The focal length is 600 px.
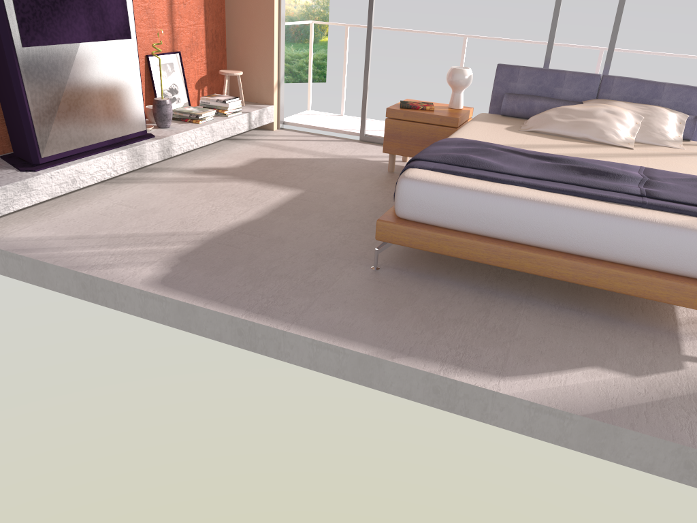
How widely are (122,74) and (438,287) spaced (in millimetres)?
2914

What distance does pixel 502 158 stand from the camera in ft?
12.0

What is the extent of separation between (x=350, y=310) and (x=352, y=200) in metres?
1.70

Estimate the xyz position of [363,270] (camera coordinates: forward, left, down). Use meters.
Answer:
(3.52, -0.09, 0.05)

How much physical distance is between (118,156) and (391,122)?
7.23 feet

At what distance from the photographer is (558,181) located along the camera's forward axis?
332 cm

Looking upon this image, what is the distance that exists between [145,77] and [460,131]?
2887 millimetres

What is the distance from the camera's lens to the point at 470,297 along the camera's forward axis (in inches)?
129

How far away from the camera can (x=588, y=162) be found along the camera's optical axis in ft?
11.8

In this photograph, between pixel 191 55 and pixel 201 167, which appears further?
pixel 191 55

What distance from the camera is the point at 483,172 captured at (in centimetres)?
342

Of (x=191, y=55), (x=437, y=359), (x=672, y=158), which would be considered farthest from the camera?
(x=191, y=55)

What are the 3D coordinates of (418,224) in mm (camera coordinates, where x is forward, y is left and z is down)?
(3381, -395, -208)

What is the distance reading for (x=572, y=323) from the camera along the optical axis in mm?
3092

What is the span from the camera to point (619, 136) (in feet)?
14.2

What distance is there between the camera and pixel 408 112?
5.04 m

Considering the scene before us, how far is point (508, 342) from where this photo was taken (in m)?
2.89

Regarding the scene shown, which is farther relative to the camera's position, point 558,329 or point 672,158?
point 672,158

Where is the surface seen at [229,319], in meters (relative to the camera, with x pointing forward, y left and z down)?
(2.97, 0.58, 0.28)

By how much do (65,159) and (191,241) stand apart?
124 centimetres

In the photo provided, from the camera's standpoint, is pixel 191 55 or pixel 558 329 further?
pixel 191 55

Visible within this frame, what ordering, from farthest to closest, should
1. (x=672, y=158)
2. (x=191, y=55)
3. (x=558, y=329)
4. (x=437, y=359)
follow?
1. (x=191, y=55)
2. (x=672, y=158)
3. (x=558, y=329)
4. (x=437, y=359)

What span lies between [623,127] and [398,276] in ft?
7.27
